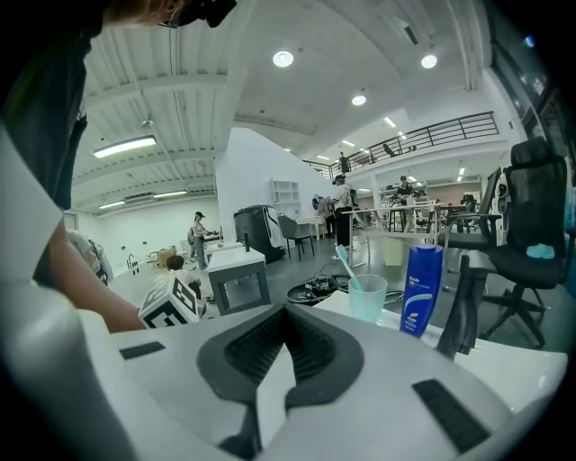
1. Need to know if the point at x=400, y=293 is further from the camera than the point at x=280, y=207.
[1] No
[2] Yes
1
2. Need to know if the point at x=295, y=258 is further from the camera than the point at x=402, y=282.
[1] Yes
[2] No
1
3. Need to know if the point at x=303, y=257 is further from the camera than the point at x=176, y=284.
[1] No
[2] Yes
2
4. The point at x=259, y=161 — depth?
[1] 1 ft
[2] 2 ft
[3] 10 ft
[4] 5 ft
3
5. how far is the point at x=400, y=293 from the point at x=303, y=257 in real life
[1] 5 ft
[2] 16 ft
[3] 9 ft
1
6. I'd like to know the distance between the point at x=402, y=282 and the point at x=295, y=258.
[1] 4 ft
[2] 5 ft
[3] 2 ft
2
